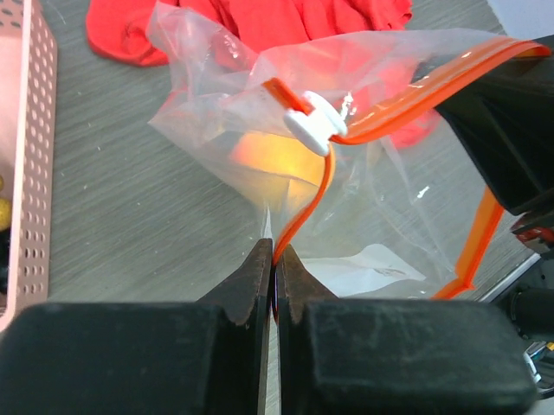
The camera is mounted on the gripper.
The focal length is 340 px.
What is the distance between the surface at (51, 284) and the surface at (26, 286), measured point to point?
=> 0.058 m.
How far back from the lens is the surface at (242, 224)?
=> 0.371 m.
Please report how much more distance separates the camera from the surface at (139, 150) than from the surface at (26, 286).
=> 0.093 m.
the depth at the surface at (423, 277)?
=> 0.412 m.
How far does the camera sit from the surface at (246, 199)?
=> 0.376 m.
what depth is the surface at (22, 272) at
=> 0.257 m.
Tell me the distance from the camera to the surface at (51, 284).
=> 0.319 m.
